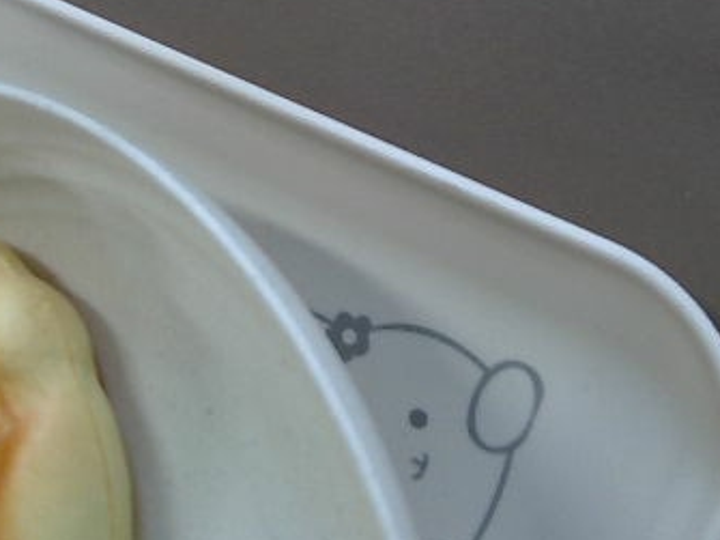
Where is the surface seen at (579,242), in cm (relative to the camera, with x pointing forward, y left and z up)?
(17.7, -3.9, 0.5)

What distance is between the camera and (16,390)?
0.633 ft

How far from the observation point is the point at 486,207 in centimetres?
18.3

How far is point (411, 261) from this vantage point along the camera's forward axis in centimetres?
19.2

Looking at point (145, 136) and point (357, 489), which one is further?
point (145, 136)

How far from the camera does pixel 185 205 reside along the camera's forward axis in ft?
0.582

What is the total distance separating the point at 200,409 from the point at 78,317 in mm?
32

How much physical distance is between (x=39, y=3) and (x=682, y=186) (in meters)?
0.140

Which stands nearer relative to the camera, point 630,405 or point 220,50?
point 630,405

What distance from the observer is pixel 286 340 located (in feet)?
0.568

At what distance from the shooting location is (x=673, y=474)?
0.177m

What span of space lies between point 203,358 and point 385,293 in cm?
3.7

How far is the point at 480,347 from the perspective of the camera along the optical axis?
189 millimetres

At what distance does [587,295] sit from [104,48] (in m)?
0.114

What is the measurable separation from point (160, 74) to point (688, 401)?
122 mm

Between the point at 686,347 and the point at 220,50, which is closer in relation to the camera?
the point at 686,347

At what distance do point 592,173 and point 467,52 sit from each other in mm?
32

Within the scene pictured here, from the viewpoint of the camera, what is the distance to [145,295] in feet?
0.639

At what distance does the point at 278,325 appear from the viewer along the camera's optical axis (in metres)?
0.174

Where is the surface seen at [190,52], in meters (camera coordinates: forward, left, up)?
(0.206, 0.036, 0.046)

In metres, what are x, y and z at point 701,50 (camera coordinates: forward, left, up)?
(0.171, -0.059, 0.038)
